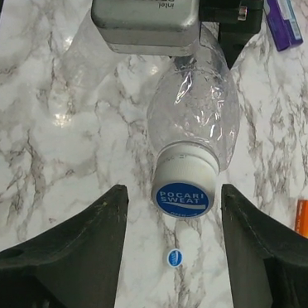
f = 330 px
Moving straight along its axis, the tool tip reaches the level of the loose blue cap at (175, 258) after 119 mm.
